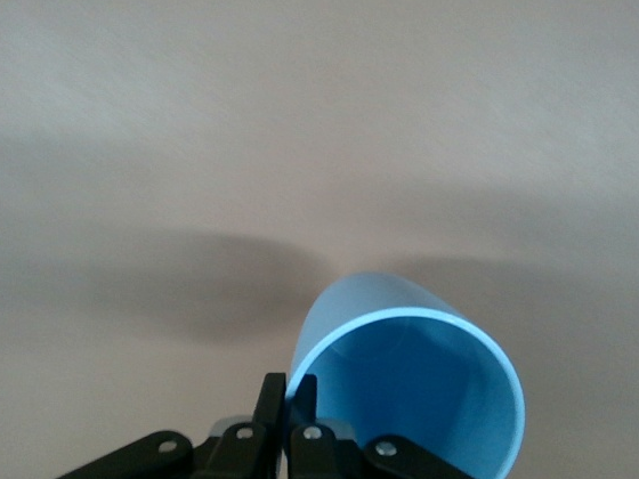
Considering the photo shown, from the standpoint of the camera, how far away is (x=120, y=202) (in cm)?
29.1

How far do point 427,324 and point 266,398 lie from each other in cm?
11.1

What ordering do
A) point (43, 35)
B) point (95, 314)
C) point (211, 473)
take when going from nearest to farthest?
point (211, 473)
point (43, 35)
point (95, 314)

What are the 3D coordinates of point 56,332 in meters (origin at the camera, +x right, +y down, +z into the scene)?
(-0.187, 0.066, 0.309)

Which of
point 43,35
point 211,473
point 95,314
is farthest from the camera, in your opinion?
point 95,314

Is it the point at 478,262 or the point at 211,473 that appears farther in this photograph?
the point at 478,262

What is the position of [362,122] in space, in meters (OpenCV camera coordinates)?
(0.027, -0.075, 0.285)

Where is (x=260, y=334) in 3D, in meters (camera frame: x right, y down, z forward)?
(-0.042, 0.068, 0.314)

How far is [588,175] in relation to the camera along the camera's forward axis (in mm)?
296

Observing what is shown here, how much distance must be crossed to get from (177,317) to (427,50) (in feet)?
0.80

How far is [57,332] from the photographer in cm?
30.9

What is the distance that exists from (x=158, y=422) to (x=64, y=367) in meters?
0.08

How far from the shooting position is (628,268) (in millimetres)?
312

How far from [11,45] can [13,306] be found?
171mm

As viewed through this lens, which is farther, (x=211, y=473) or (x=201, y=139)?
(x=201, y=139)

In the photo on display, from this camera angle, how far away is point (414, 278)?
30.8 cm

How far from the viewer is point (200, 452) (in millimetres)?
117

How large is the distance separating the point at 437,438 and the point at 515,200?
0.18 m

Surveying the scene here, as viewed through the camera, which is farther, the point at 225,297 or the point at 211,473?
the point at 225,297

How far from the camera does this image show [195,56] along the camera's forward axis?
27.4 cm

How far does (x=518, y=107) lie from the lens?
0.938ft

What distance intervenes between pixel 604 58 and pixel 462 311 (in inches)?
7.35

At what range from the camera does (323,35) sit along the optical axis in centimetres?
27.3
